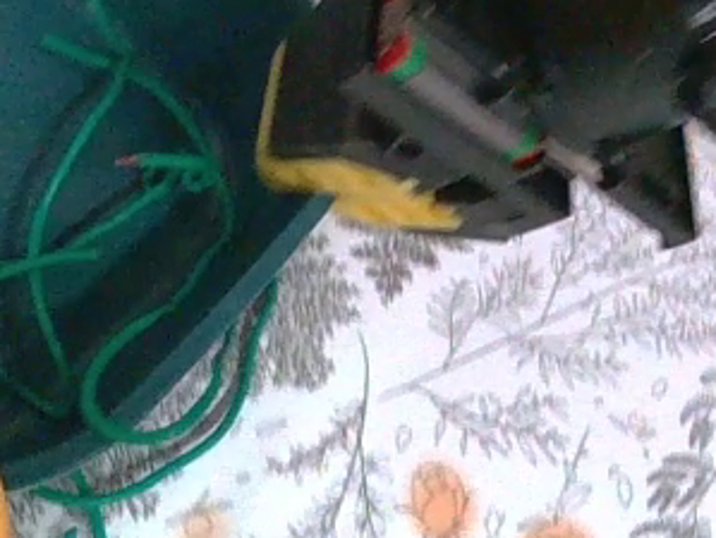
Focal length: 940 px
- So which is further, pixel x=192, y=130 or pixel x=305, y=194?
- My answer is pixel x=192, y=130.
